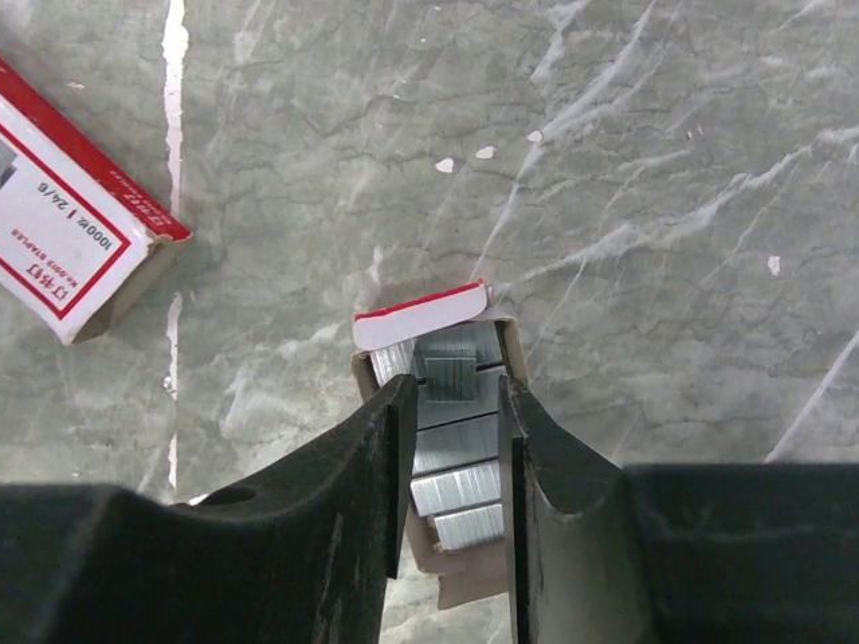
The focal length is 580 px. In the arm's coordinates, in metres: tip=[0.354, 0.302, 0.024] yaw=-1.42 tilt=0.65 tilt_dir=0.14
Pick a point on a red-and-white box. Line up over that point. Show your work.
Red-and-white box: pixel (11, 184)
Where the gripper would land: (457, 382)
Gap right in the picture ≈ -0.103 m
Gap up in the picture ≈ 0.051 m
Picture right, in the arm's axes = (cos(yaw), sin(yaw)) = (cos(-1.42), sin(-1.42)) = (0.150, -0.989)
Picture up, in the arm's axes = (-sin(yaw), cos(yaw)) = (0.989, 0.150)
Move = gap right × picture right + gap up × picture up = -0.103 × (0.150, -0.989) + 0.051 × (0.989, 0.150) = (0.035, 0.110) m
Target = tip + move = (0.354, 0.302) + (0.035, 0.110) = (0.389, 0.412) m
Distance to move = √(0.035² + 0.110²) = 0.115 m
Already lined up (within 0.02 m)? 0.115 ≥ 0.02, so no
